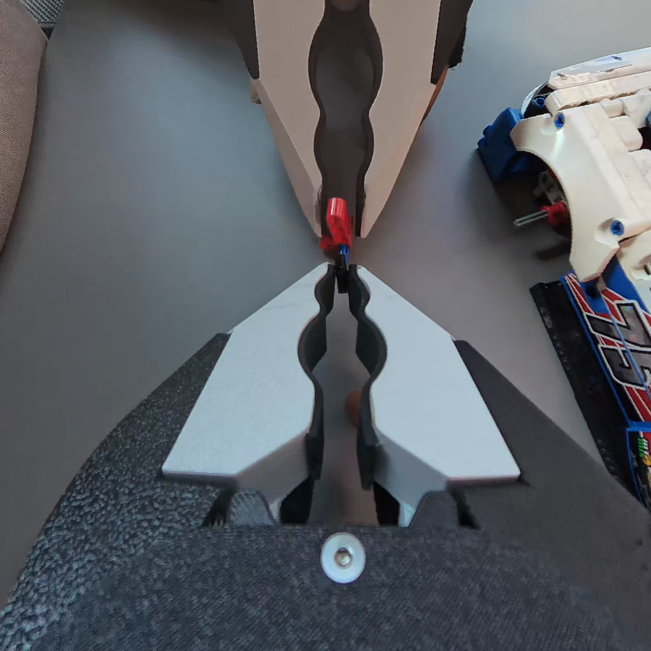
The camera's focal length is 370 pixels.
does the car near (641, 289) sit further than 25 centimetres away from the lens
(yes/no) Answer: no
For the log: distance between the point at (286, 369) and the car near (641, 289)? Answer: 12.6 centimetres
Depth to the point at (576, 160), please. Answer: 12.7 centimetres
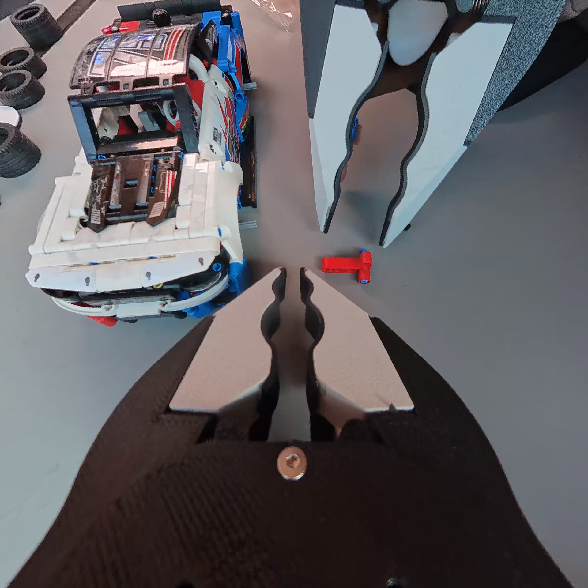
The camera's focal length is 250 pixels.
does the point at (425, 289) sit further than 40 centimetres away from the lens
(yes/no) Answer: no
For the log: distance between the grey table near (477, 318) and the point at (267, 174)? Answer: 18.5 centimetres
Depth to the grey table near (477, 318), please. Answer: 15.2 centimetres
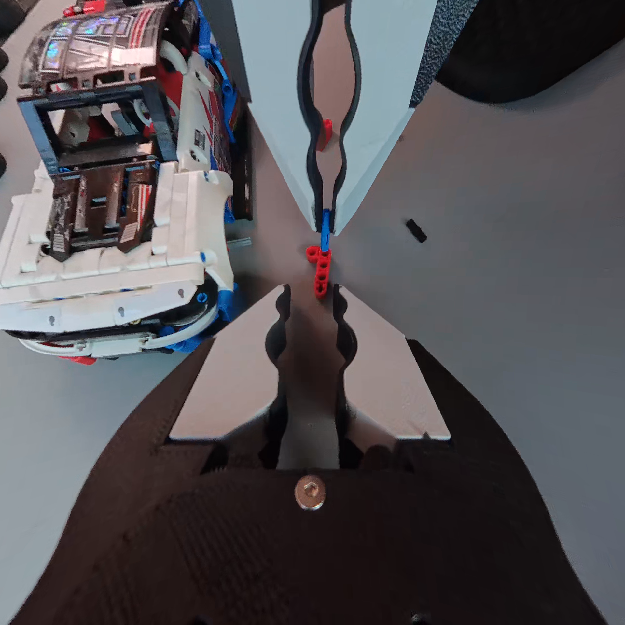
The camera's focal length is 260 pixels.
does the red L-shaped beam near (319, 270) sit further than 20 centimetres away from the lens
(yes/no) Answer: no
For the log: distance between the red L-shaped beam near (319, 270) and the point at (163, 246)? Answer: 8.2 centimetres
Depth to the grey table near (507, 304), please. Answer: 14.9 centimetres
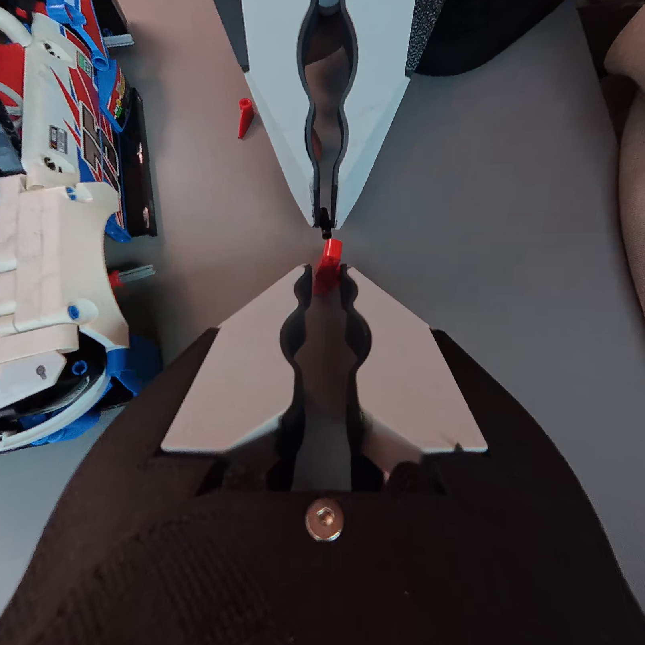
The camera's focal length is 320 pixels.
does the grey tabletop near (483, 173) sit further than 29 centimetres away from the lens
(yes/no) Answer: no
For the log: distance between the grey tabletop near (483, 173) and the black pin near (324, 225)? Answer: 10.6 centimetres
Depth to the black pin near (324, 225), please. Answer: 14.7 centimetres
